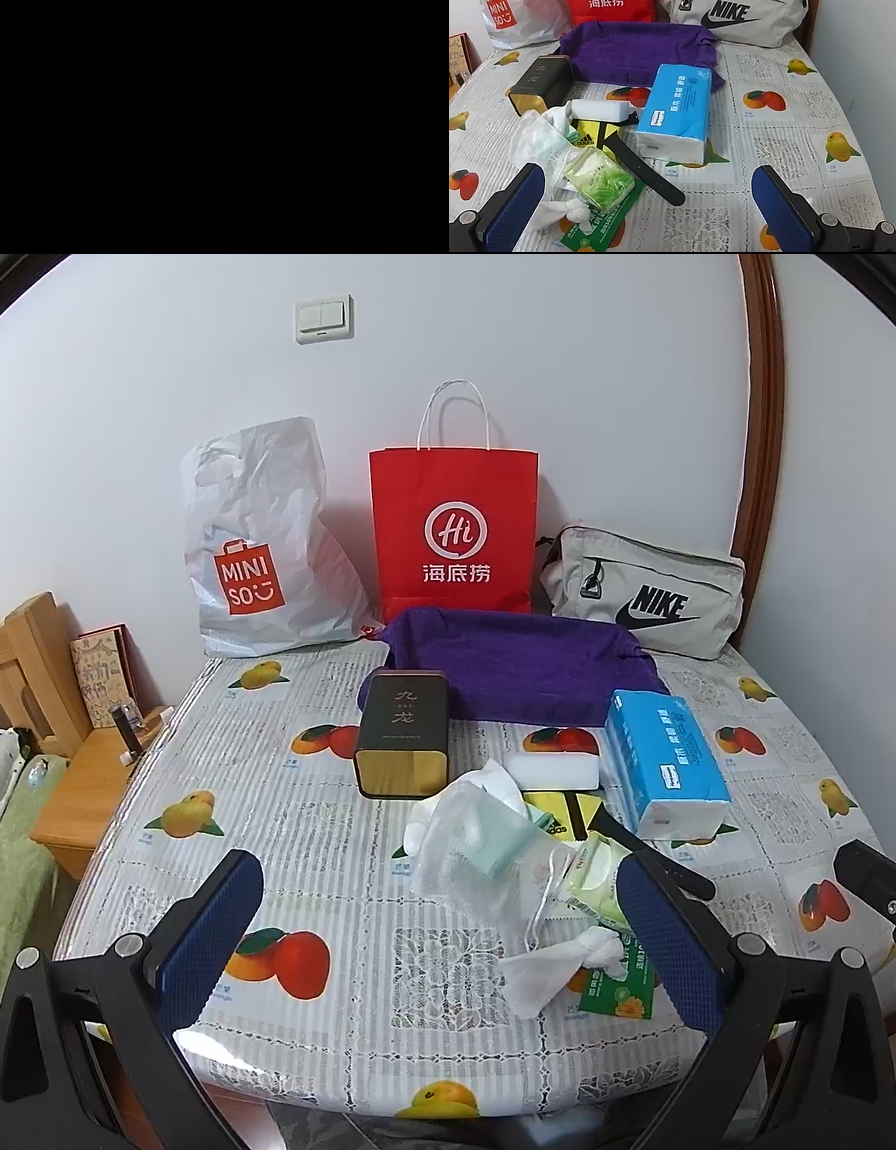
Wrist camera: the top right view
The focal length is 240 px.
How much jaw opening does the blue tissue pack at pixel (x=674, y=112) require?
Answer: Approximately 3.5 inches
Where along the depth axis is the bubble-wrap bag at pixel (x=540, y=140), counting from the camera?
Answer: Approximately 12.4 inches
Along the viewing direction, how far away is the dark tin box at pixel (x=540, y=83)?
Answer: Approximately 15.3 inches
